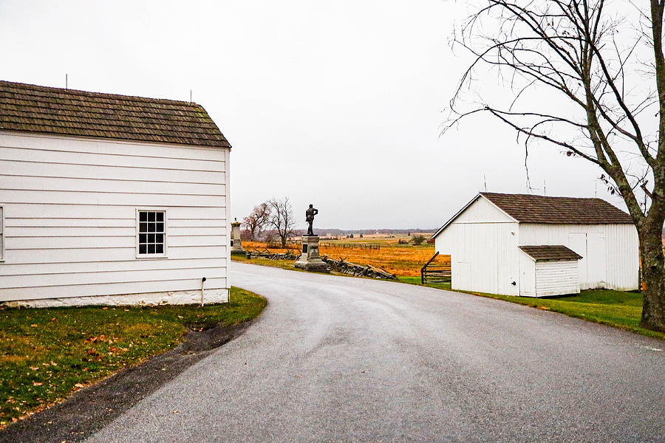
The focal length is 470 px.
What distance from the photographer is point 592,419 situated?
5172 millimetres

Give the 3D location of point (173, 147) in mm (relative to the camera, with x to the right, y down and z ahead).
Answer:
(-4332, -2020, 12836)

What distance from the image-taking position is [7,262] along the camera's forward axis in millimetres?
11102

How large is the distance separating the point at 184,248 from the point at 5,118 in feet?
17.1

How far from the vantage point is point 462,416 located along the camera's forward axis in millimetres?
5238

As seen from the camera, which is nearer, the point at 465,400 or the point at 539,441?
the point at 539,441

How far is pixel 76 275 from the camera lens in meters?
11.8

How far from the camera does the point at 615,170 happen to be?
11.3 meters

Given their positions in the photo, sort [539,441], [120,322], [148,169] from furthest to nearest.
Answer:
[148,169] → [120,322] → [539,441]

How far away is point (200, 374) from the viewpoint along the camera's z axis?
6863mm

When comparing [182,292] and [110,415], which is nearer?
[110,415]

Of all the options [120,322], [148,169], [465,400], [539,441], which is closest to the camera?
[539,441]

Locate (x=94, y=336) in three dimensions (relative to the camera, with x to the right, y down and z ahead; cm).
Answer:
(-451, 218, 895)

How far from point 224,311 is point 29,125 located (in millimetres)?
6553

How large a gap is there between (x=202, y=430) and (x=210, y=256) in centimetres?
859

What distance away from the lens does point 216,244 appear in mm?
13266

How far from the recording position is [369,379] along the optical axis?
21.7 feet

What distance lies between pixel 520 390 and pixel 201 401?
4046 mm

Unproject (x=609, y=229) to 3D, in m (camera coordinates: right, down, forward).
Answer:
(14.96, 0.46, 25.44)

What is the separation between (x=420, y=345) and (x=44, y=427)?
19.1 ft

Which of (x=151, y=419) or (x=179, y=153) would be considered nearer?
(x=151, y=419)

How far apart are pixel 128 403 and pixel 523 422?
4564mm

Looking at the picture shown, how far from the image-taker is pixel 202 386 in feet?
20.7
